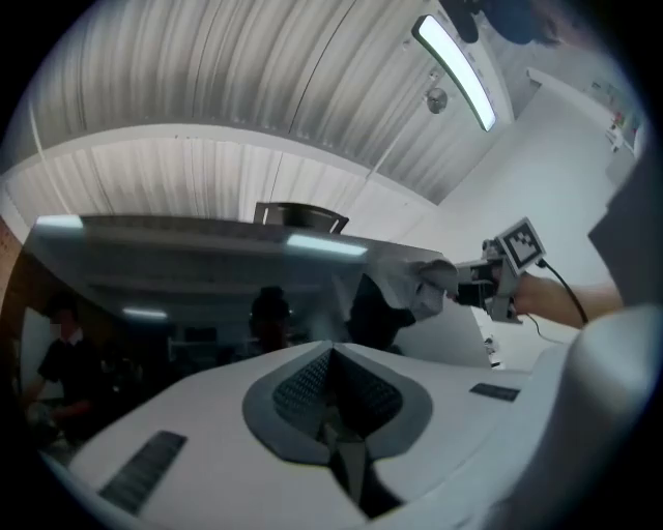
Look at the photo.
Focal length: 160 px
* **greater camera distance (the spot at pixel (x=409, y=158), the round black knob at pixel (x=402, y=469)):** Not in the image.
* **camera range to the spot at pixel (x=213, y=174) (feet):** 3.6
* **measured depth of the spot at pixel (x=410, y=136) (feet):** 4.3
* **the cloth at pixel (x=423, y=286) distance from lens (feet):** 0.7
